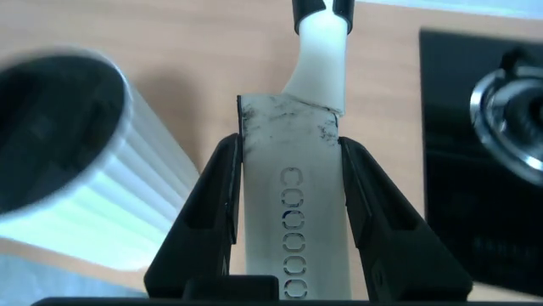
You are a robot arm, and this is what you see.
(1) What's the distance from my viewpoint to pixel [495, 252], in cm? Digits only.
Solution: 35.2
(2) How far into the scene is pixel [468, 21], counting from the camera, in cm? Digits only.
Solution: 53.8
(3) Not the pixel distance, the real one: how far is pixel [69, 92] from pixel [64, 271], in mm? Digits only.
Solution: 262
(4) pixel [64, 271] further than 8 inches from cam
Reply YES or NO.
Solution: YES.
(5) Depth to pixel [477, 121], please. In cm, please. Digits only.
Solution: 43.7
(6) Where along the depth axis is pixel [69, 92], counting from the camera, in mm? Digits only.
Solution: 238
